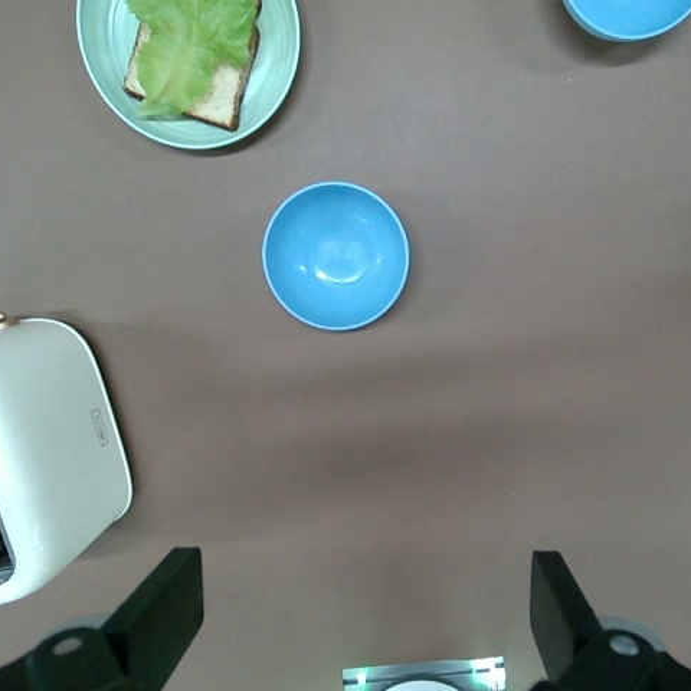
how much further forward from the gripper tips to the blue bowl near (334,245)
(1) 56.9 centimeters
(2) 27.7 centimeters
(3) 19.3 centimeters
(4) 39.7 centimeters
(4) 39.7 centimeters
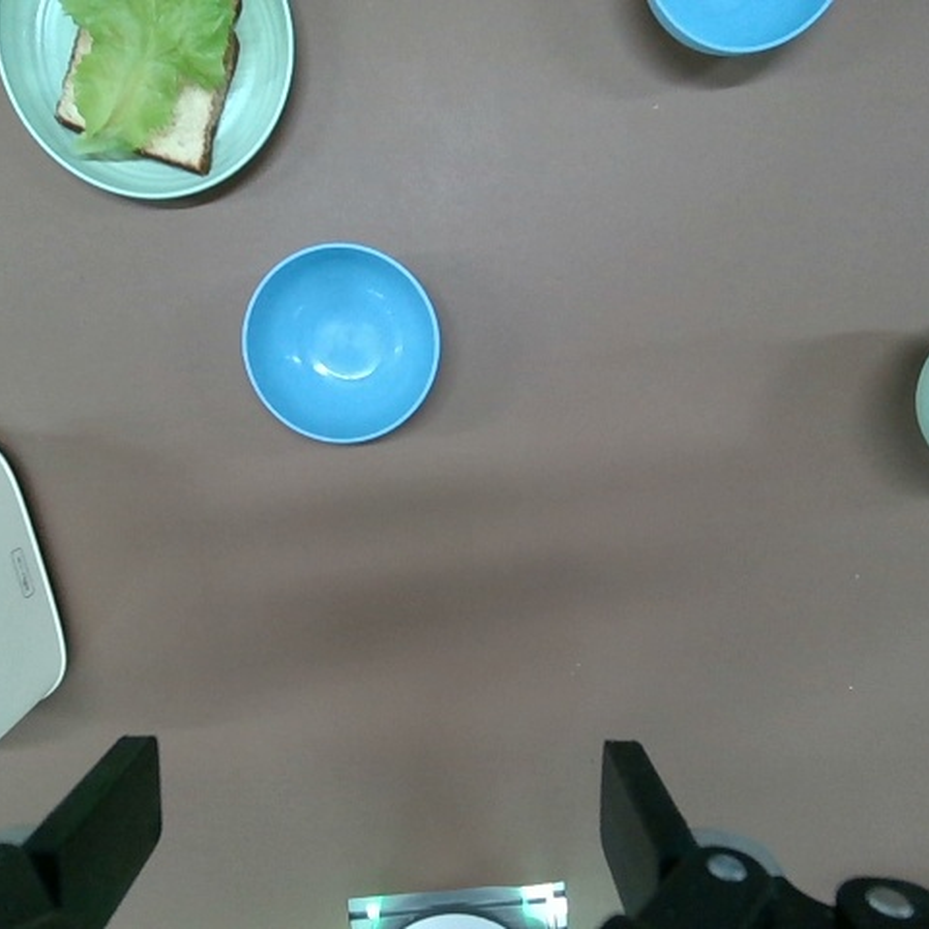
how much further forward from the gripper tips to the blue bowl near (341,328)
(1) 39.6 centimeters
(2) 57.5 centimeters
(1) 39.6 centimeters
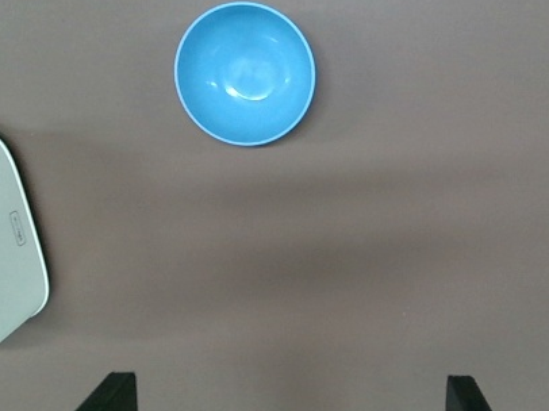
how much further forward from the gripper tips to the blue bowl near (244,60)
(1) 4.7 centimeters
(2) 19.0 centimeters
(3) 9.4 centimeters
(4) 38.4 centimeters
(4) 38.4 centimeters
